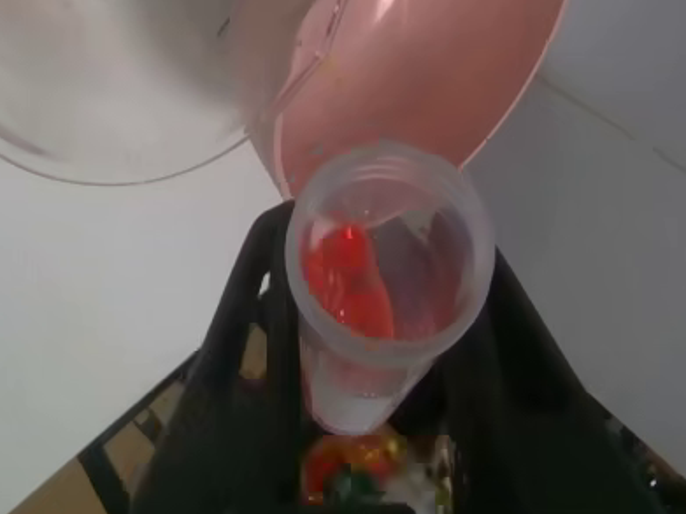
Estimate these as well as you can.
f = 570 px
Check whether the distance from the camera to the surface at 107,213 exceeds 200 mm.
yes

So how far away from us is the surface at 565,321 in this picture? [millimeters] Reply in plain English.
Seen from the camera, the surface at 565,321 lies at a depth of 465 mm.

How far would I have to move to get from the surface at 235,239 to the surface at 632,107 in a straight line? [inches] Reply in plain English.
The estimated distance from the surface at 632,107 to the surface at 235,239 is 10 in.

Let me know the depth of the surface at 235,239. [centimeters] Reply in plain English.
The camera is separated from the surface at 235,239 by 33 cm.

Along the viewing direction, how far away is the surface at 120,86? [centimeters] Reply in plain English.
The surface at 120,86 lies at roughly 21 cm from the camera.

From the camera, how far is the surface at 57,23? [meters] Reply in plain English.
The range from the camera to the surface at 57,23 is 0.18 m.

